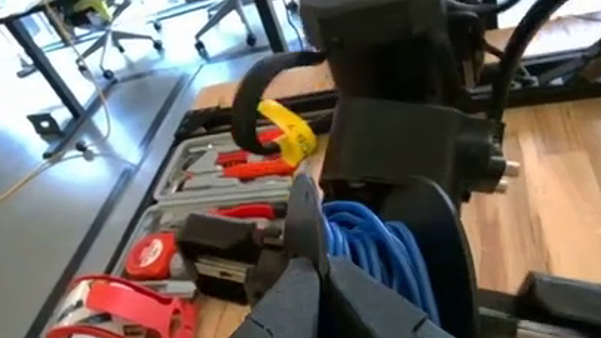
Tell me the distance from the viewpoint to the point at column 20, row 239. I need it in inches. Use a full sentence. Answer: Seen from the camera, the point at column 20, row 239 lies at a depth of 91.8 inches.
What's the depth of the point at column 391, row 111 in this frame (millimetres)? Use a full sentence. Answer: Measured from the camera, the point at column 391, row 111 is 195 millimetres away.
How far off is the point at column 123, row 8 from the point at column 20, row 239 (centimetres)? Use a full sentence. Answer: A string stretched from the point at column 20, row 239 to the point at column 123, row 8 would measure 190.0 centimetres.
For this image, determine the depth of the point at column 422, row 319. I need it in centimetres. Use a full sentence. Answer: The camera is separated from the point at column 422, row 319 by 7.4 centimetres.
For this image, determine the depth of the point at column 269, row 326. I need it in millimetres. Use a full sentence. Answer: In this image, the depth of the point at column 269, row 326 is roughly 70 millimetres.
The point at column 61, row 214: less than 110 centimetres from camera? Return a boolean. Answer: False
